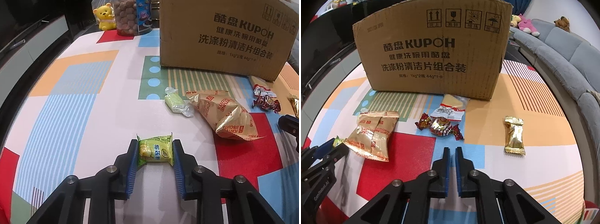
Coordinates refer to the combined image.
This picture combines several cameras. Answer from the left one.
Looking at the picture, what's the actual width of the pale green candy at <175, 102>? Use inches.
approximately 0.7 inches
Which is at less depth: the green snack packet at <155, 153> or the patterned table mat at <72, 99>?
the green snack packet
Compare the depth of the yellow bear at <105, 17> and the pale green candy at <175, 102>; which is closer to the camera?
the pale green candy
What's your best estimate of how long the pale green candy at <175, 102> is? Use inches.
approximately 1.8 inches
